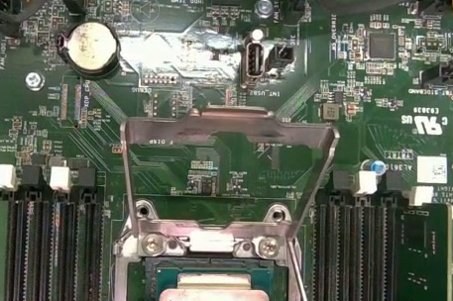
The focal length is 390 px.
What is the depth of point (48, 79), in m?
0.163
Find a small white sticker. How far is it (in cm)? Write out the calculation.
Position in the image: (431, 167)
Edge pixels: (417, 170), (447, 170)
Size in pixels = 447 - 417 = 30 px
Real size ≈ 1.3 cm
Distance from the camera = focal length * real size / size in pixels = 390 * 1.3 / 30 = 16.9 cm
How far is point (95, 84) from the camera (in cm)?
16.4
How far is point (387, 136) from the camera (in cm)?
16.8
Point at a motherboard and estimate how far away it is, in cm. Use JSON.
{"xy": [235, 104], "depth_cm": 16.7}
